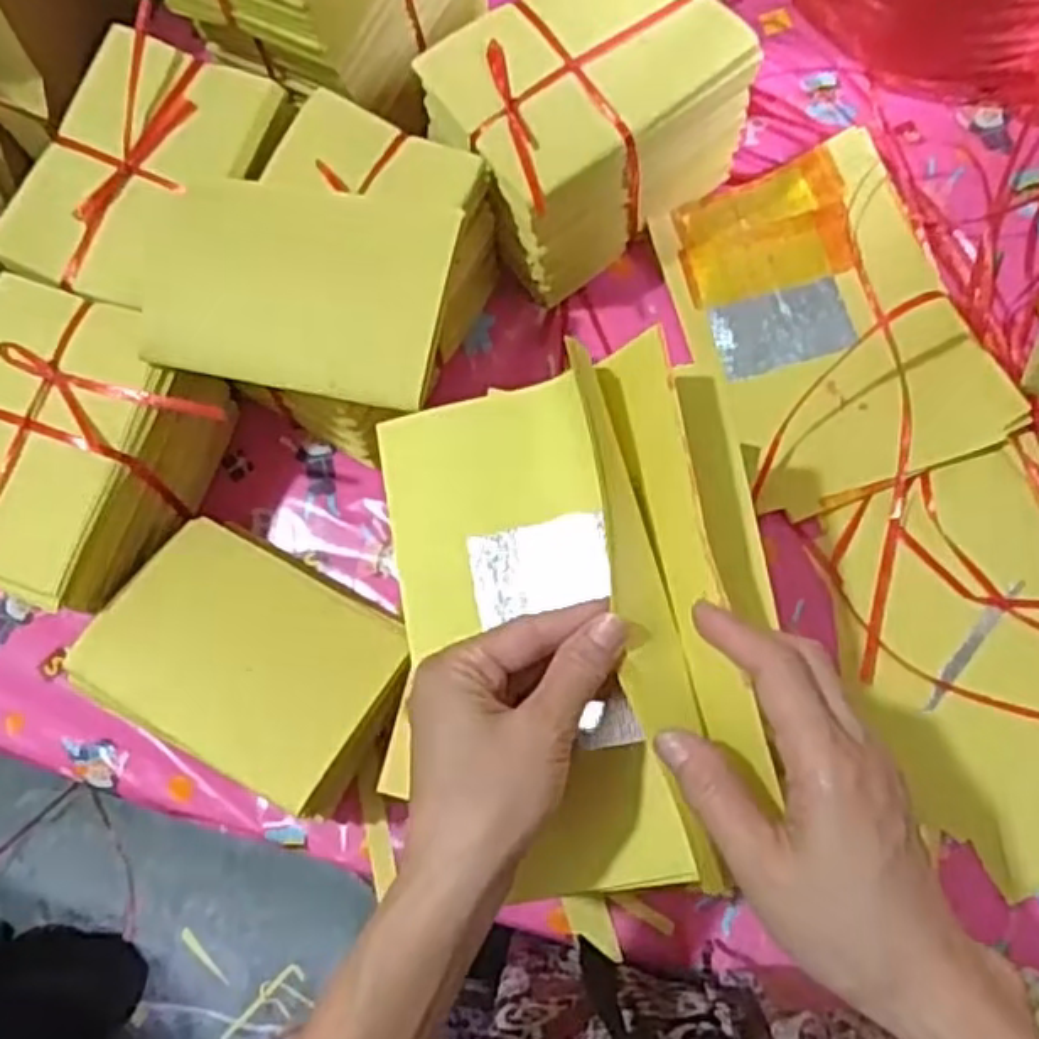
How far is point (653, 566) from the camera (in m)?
0.380
